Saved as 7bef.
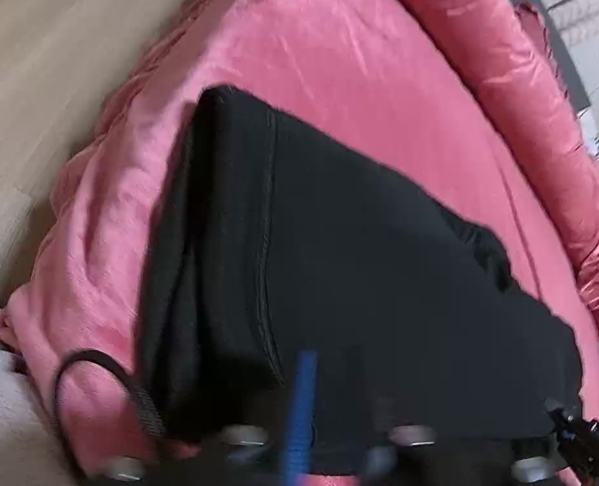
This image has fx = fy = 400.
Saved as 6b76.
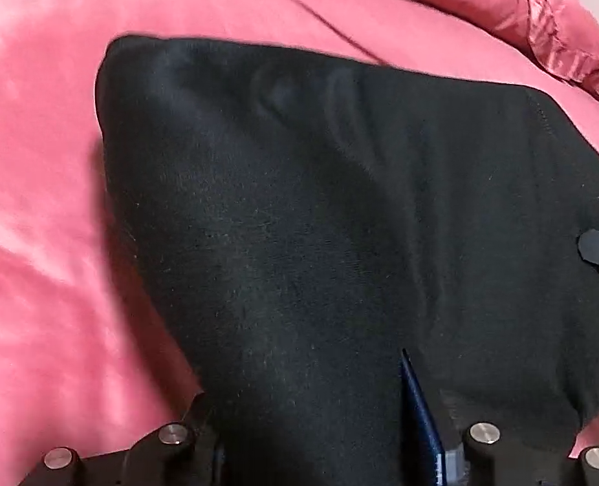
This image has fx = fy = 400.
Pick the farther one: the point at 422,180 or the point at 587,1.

The point at 587,1.

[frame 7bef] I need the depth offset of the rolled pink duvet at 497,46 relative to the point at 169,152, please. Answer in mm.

~455 mm.

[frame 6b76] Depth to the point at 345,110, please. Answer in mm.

~184 mm.

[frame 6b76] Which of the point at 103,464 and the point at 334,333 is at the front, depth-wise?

The point at 103,464.

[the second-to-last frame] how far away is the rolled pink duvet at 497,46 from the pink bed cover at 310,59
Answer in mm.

~559 mm.

